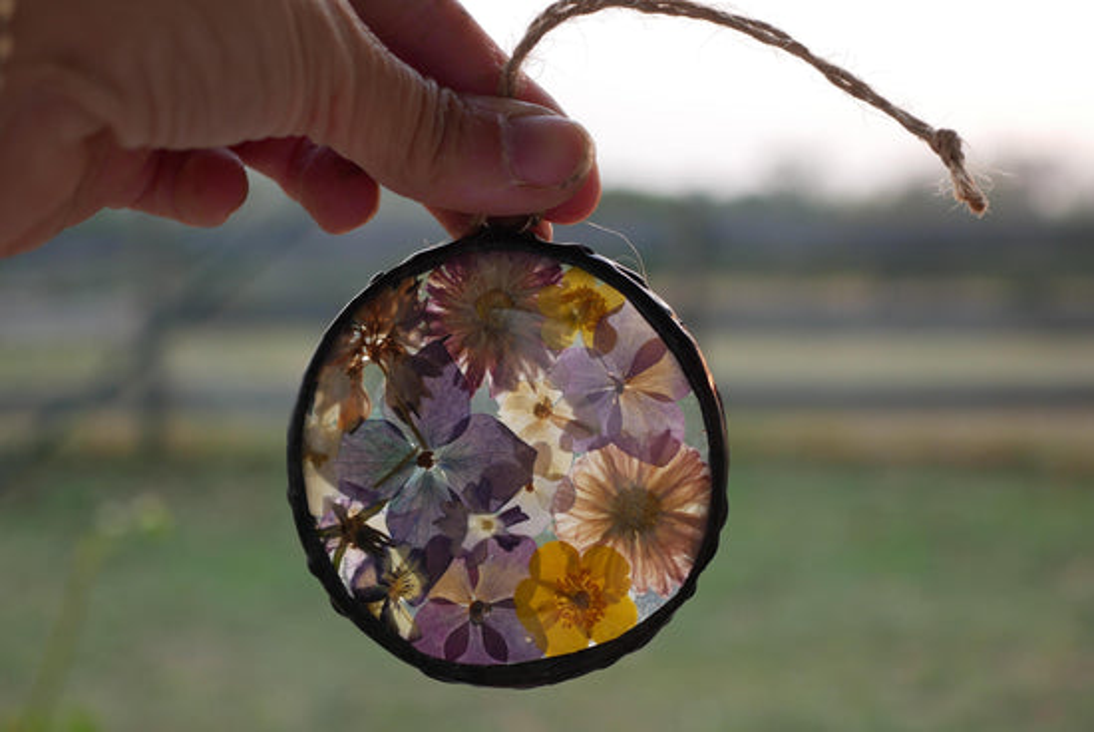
How long would a straight line from the pink pressed flower at pixel (641, 512) to the pressed flower at pixel (434, 454) be in inches? Leave out the unit.
1.6
The round glass ornament at pixel (508, 462) is how far from the camera in inches? Leave out the unit.
11.6
Checking: how far is the pressed flower at pixel (434, 454) from my camera right now in inches? Leave out the unit.
11.6
Tell me the distance between the round glass ornament at pixel (508, 462) and the spot at (416, 305). I need it in inches. Leave out the unit.
1.3
Quick one: depth of the spot at (0, 96) in inches? Leave out the unit.
10.2
What's the depth to the spot at (189, 36) in inches? Leave out the unit.
10.5
